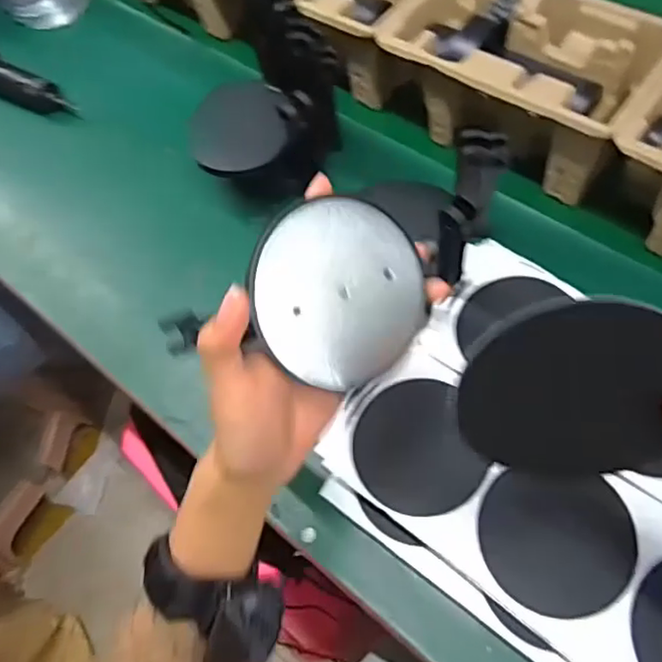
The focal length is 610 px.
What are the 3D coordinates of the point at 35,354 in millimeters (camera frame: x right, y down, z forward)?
(-431, 32, 893)

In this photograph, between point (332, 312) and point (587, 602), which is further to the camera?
point (587, 602)

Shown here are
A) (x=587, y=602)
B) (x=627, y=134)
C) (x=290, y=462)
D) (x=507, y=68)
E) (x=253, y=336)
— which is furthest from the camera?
(x=507, y=68)

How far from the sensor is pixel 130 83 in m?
0.686

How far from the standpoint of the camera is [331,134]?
0.576 m

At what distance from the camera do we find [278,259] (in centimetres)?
29.6

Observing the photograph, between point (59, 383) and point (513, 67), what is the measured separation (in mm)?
1017

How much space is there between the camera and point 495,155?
43.8 cm

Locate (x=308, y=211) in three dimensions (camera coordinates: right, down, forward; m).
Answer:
(-0.011, -0.061, 0.301)

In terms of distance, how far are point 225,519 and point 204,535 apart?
0.014 metres

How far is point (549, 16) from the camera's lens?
0.530 meters

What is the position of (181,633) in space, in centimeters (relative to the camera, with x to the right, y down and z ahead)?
(-8.4, 17.0, 35.7)

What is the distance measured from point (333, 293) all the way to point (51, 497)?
109.5 centimetres

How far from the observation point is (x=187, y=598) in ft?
1.123

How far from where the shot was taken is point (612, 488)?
0.396 metres

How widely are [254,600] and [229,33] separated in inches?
24.38

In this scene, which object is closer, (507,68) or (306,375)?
(306,375)

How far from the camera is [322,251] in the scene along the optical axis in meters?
0.306

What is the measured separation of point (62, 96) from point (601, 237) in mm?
594

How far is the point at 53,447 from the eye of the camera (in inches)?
47.27

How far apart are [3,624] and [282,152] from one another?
0.772 meters

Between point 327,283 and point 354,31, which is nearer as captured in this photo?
point 327,283

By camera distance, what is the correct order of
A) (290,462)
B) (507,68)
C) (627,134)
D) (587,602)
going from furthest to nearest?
(507,68)
(627,134)
(587,602)
(290,462)
